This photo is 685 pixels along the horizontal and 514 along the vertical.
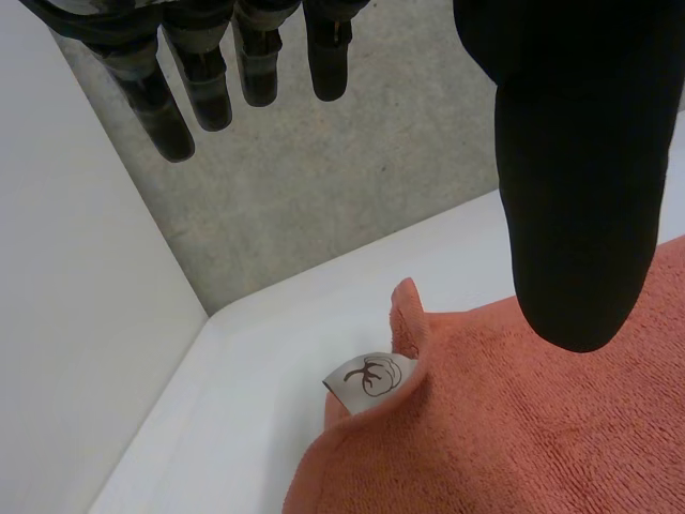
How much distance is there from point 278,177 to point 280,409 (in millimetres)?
403

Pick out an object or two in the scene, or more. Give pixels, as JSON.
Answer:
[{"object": "label", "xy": [364, 379]}]

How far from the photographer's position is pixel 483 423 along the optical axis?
21.9cm

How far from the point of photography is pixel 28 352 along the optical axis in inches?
12.96

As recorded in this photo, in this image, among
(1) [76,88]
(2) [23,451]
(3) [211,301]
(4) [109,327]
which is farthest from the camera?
(3) [211,301]

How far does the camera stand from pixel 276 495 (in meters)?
0.246

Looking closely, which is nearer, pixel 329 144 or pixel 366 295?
pixel 366 295

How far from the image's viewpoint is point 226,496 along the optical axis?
0.264 m

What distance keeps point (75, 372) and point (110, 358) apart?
5.1 centimetres

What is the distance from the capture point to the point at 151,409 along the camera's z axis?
439 mm

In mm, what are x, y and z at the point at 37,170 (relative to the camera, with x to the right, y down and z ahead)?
(-317, -93, 432)

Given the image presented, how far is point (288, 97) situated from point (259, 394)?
0.435 metres

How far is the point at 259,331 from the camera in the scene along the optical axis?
0.519 meters

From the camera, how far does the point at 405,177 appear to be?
0.658 metres

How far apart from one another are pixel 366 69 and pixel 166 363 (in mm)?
487

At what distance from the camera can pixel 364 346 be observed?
375 millimetres

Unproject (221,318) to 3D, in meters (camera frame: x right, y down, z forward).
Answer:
(-0.187, 0.089, 0.641)

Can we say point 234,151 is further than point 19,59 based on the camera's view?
Yes
